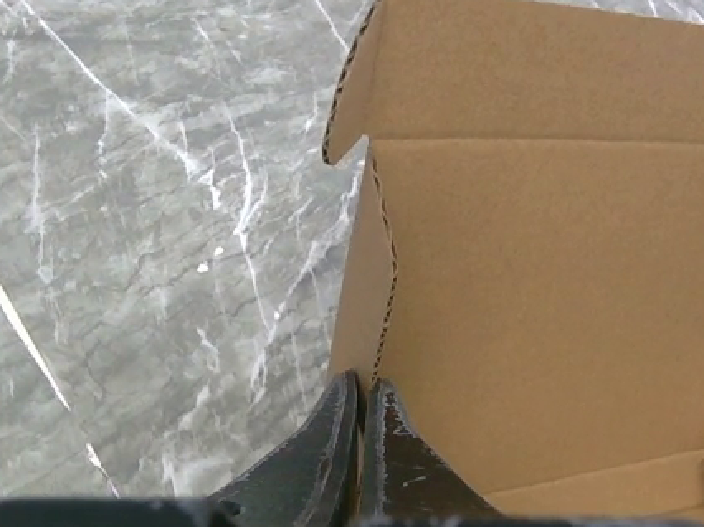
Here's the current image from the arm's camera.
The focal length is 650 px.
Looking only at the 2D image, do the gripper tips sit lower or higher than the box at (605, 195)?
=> lower
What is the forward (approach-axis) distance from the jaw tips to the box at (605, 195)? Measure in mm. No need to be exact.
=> 51
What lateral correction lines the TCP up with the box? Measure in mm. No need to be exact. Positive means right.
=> +60
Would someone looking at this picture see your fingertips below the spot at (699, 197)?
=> yes
